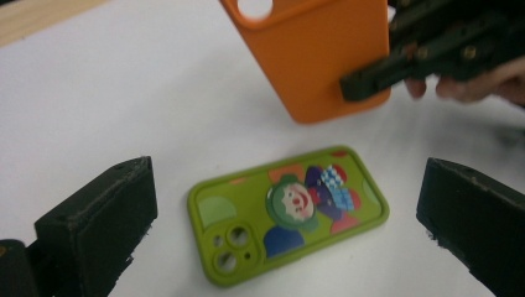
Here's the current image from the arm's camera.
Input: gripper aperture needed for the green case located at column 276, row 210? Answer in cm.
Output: I'd put it at 7.3 centimeters.
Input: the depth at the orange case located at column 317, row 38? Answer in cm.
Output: 14.5 centimeters or so.
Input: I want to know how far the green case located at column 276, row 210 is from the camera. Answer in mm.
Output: 200 millimeters, roughly.
